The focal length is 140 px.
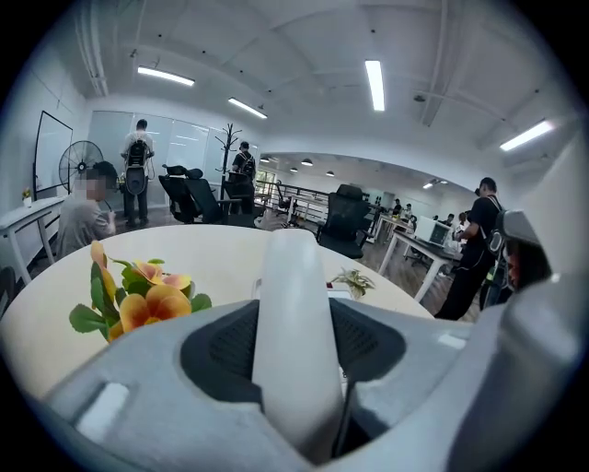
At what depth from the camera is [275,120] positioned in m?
4.278

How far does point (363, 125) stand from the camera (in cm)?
295.2

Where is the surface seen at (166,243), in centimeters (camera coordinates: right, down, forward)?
(-39.8, 3.0, 34.0)

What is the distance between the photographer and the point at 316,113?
3514 mm

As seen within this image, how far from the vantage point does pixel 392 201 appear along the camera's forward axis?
4.772 m

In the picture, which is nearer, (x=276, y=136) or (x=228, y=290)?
(x=228, y=290)

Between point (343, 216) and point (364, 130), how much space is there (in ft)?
10.126

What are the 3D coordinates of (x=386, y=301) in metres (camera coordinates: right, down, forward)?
(0.240, 0.178, 0.308)

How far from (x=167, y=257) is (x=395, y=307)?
0.612m

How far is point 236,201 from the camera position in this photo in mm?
1309

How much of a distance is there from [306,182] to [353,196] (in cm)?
429.2

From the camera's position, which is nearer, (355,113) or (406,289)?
(406,289)

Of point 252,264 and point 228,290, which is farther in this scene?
point 252,264

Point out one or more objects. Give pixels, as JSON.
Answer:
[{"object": "handset", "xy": [294, 342]}]

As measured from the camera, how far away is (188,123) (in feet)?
8.384

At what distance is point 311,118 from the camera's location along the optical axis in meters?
3.627

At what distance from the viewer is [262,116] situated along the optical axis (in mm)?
3109

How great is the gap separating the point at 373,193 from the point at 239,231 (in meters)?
5.811
